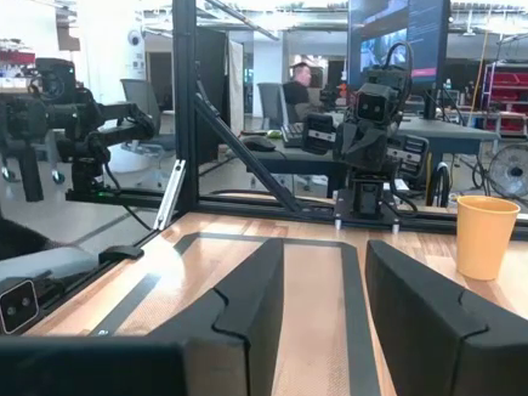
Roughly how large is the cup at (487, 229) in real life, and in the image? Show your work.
Real size ≈ 12.1 cm
Endpoints: (487, 281), (488, 196)
Size in pixels = √((488 - 487)² + (281 - 196)²) = 85 px
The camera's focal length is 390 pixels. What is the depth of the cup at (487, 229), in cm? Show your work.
Distance from the camera = focal length × real size / size in pixels = 390 × 12.1 / 85 = 55.5 cm
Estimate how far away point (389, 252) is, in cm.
9.5
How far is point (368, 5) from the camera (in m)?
1.31
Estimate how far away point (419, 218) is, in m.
0.77
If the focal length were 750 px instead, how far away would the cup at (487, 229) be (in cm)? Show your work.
Distance from the camera = focal length × real size / size in pixels = 750 × 12.1 / 85 = 106.8 cm
